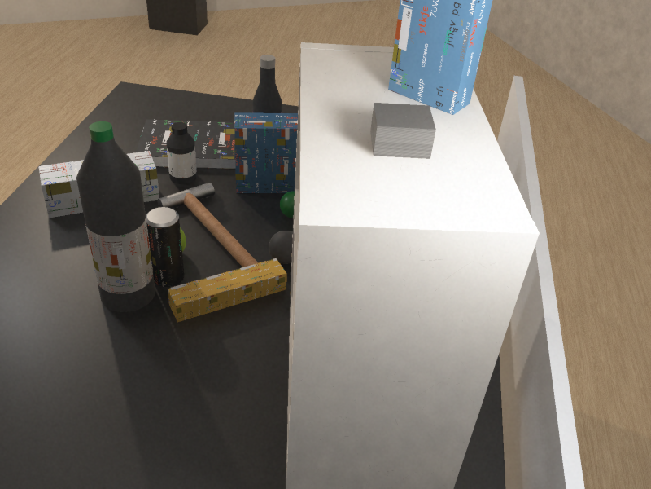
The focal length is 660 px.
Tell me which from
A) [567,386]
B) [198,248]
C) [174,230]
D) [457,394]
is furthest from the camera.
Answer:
[198,248]

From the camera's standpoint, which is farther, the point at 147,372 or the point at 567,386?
the point at 147,372

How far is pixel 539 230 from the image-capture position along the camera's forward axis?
1066 mm

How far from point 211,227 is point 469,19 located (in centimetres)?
69.4

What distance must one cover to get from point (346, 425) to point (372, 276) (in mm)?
216

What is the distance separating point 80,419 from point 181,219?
1.527 feet

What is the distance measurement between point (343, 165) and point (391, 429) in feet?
0.979

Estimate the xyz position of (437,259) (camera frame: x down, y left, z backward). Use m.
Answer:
(0.013, -0.097, -0.574)

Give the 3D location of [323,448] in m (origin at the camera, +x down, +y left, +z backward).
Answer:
(0.228, 0.002, -0.744)

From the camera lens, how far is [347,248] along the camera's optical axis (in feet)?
1.852

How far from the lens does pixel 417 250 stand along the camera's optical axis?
56.7 cm

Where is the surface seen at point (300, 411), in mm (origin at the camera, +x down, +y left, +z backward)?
(176, 26, -701)

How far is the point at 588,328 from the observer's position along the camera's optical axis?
2.311 metres

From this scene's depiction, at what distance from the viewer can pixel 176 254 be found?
1.085 m

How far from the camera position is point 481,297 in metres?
0.604

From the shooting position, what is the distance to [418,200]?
586mm

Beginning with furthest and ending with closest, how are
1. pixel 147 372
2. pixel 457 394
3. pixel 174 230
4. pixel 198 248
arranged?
pixel 198 248
pixel 174 230
pixel 147 372
pixel 457 394

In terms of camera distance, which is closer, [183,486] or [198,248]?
[183,486]

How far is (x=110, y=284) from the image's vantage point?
103.2cm

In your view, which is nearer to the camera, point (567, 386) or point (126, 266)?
point (567, 386)

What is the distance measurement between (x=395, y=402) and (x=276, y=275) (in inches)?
17.77

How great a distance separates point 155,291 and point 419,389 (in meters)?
0.574

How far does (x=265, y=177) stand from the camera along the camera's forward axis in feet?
4.364
